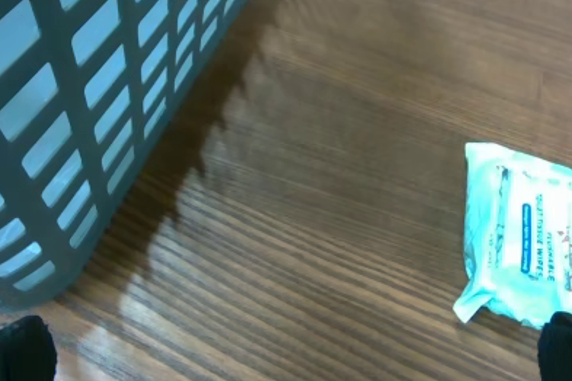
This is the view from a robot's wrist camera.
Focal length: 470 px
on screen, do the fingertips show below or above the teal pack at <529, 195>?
below

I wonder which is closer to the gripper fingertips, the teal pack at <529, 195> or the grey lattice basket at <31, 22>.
the grey lattice basket

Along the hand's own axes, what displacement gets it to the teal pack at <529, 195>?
13.6 cm right / 6.2 cm down / 17.4 cm forward

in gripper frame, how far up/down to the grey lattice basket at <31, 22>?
5.3 cm up

